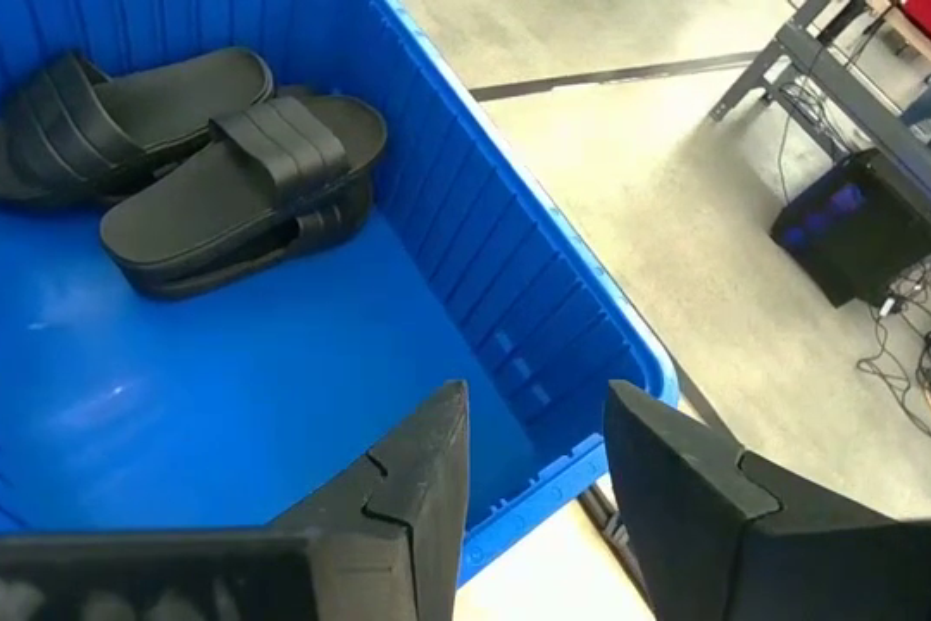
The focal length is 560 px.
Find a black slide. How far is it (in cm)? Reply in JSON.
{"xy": [90, 130], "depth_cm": 46.6}
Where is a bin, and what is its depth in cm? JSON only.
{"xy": [150, 414], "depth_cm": 46.0}
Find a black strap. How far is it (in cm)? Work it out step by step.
Position in the image: (285, 140)
Edges: (252, 109), (325, 192)
Span in the image = √((325 - 252)² + (192 - 109)²) = 111 px
Physical span ≈ 9.8 cm
Depth = focal length × physical span / span in the image = 560 × 9.8 / 111 = 49.4 cm
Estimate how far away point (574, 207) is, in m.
2.196
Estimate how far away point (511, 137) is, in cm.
227.5
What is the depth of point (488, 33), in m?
2.601
